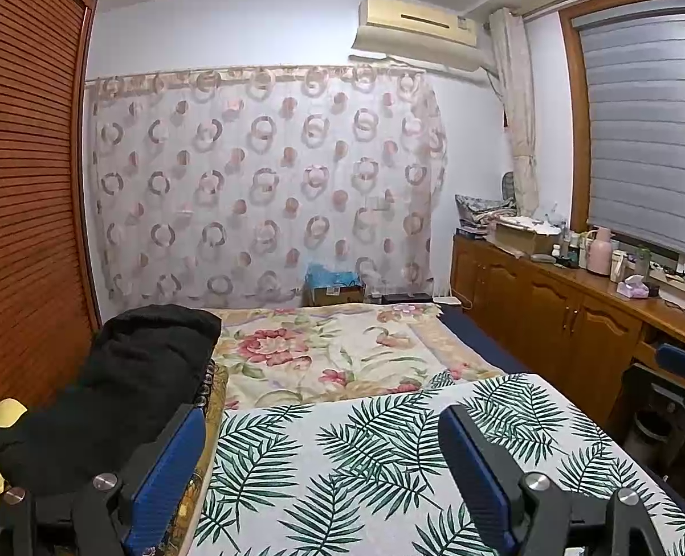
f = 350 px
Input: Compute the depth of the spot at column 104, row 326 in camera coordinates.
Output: 33.7cm
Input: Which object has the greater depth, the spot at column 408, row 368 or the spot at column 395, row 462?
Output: The spot at column 408, row 368
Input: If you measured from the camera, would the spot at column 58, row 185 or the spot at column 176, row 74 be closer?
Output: The spot at column 58, row 185
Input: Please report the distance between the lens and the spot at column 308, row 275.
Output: 220.2cm
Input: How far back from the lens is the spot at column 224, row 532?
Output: 24.8cm
